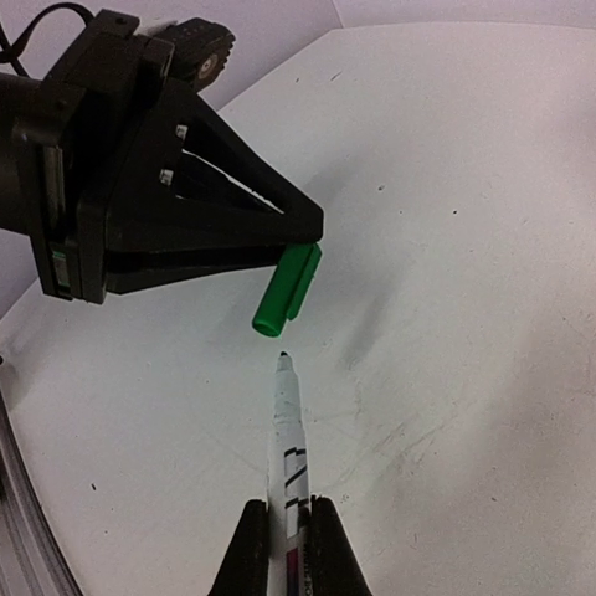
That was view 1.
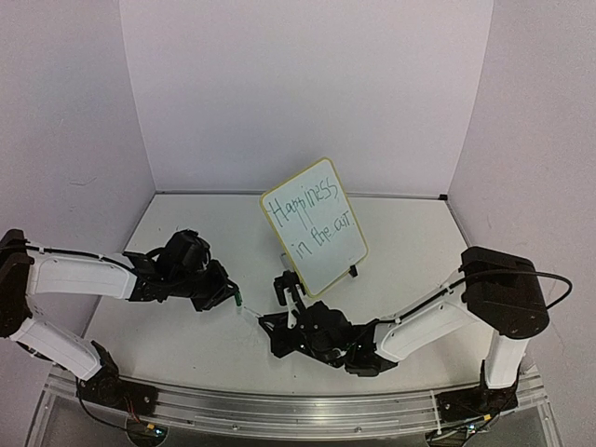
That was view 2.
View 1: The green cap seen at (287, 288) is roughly 1.4 centimetres across.
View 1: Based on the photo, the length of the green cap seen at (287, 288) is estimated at 3.8 centimetres.
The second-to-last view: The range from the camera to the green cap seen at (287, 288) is 15.4 centimetres.
